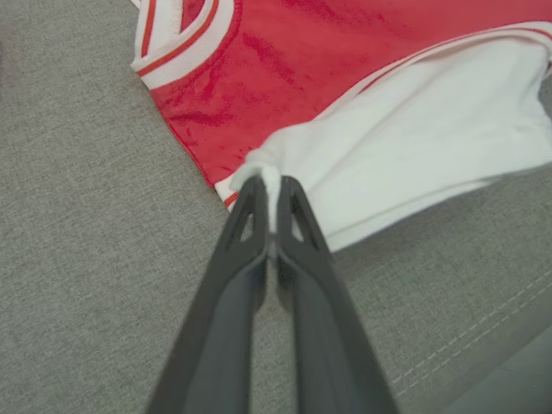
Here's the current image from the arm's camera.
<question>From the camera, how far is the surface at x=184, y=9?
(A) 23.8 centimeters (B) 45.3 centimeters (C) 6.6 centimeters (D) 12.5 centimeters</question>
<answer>A</answer>
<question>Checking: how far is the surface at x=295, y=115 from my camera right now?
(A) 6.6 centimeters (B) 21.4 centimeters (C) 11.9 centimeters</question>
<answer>B</answer>
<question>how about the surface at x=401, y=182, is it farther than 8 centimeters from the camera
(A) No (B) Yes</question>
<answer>B</answer>
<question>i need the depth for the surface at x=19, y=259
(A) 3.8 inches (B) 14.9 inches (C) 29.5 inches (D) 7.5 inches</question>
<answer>D</answer>
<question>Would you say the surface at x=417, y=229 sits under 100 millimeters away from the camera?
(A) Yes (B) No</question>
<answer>B</answer>
